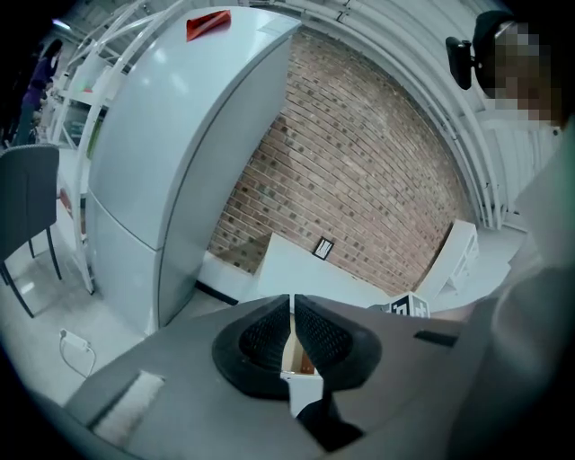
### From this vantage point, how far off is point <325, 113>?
around 76.9 cm

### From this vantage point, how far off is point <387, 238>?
around 103.7 cm

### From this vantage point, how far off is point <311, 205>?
around 92.5 cm

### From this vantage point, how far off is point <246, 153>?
around 65.7 cm

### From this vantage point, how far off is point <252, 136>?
around 57.9 cm

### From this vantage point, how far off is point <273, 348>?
around 8.2 cm

